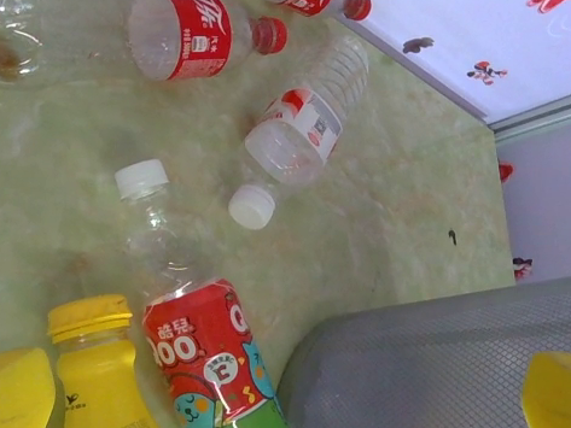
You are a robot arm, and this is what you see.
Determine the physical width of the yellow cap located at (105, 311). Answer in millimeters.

Roughly 18 mm.

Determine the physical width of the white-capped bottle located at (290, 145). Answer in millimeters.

Roughly 62 mm.

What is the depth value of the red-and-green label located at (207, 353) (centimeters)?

About 27.2 cm from the camera.

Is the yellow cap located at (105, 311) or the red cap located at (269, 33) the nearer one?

Closer: the yellow cap

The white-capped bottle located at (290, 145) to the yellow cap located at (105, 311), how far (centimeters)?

I get 18.8 cm.

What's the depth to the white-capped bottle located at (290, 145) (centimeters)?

Roughly 37.4 cm from the viewpoint.

